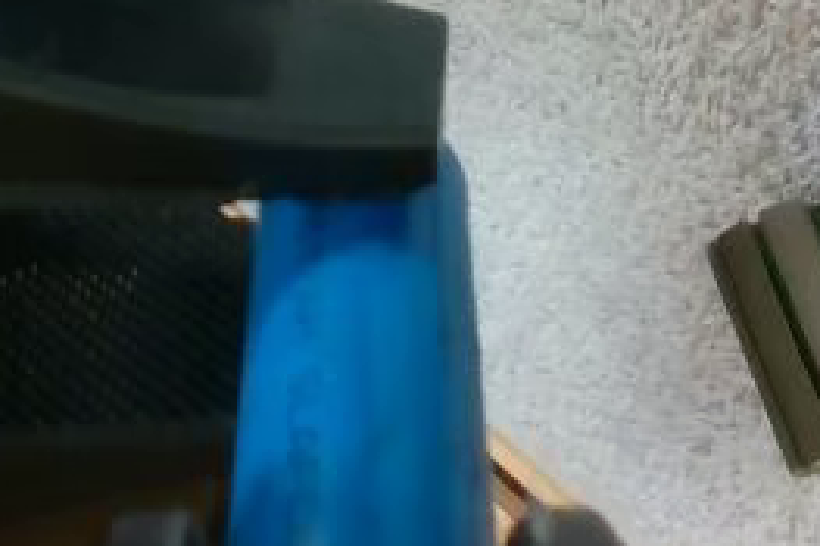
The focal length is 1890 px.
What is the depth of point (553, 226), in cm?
39.0
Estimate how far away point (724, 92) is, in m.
0.360
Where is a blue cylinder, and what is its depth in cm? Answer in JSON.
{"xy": [356, 478], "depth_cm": 11.1}
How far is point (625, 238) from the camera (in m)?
0.376
